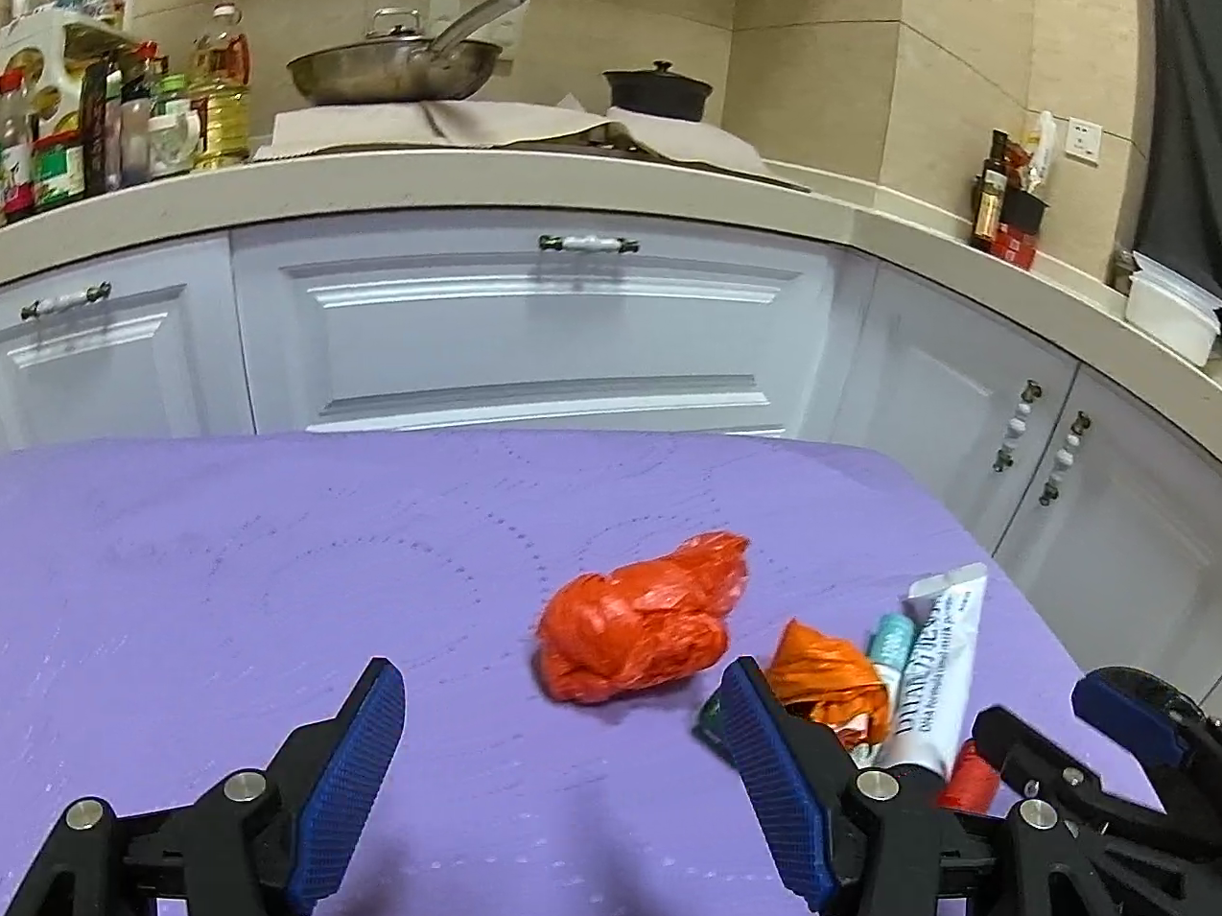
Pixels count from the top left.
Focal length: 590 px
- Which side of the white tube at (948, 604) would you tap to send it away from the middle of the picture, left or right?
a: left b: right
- a
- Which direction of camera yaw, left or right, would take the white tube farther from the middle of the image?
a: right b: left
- b
